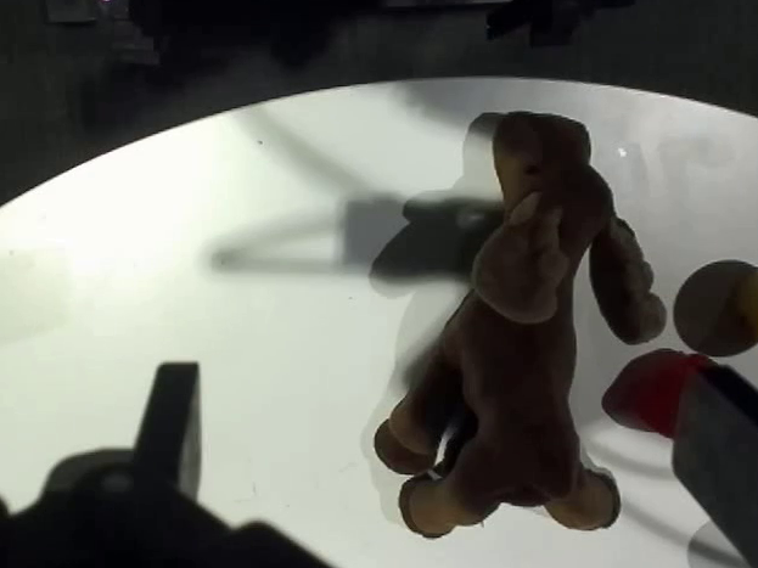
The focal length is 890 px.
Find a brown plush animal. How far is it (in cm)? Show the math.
Pixel: (499, 366)
Opposite edges: (487, 514), (581, 125)
Span in the image = √((581 - 487)² + (514 - 125)²) = 400 px
Physical span ≈ 19.2 cm
Distance = focal length · physical span / span in the image = 890 · 19.2 / 400 = 42.7 cm
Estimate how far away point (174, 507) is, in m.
0.110
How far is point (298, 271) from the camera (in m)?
0.470
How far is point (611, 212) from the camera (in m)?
0.418
